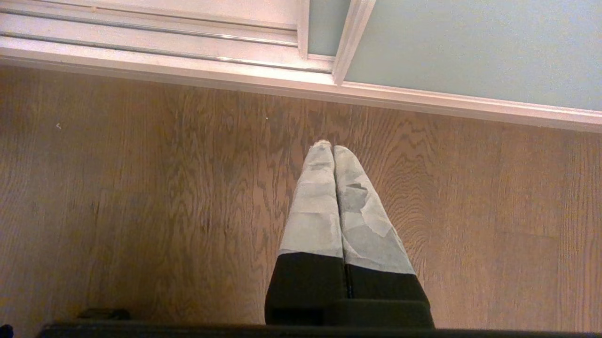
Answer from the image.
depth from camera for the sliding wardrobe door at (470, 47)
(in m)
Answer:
Roughly 0.352 meters from the viewpoint.
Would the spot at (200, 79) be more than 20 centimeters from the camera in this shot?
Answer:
Yes
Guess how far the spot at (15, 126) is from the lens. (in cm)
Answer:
The depth is 57.2 centimeters.
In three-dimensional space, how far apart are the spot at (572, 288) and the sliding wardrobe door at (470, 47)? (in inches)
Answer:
The distance is about 22.1 inches.
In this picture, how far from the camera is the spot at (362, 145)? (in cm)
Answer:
I'd estimate 58.5 centimeters.
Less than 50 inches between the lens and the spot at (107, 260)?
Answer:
Yes
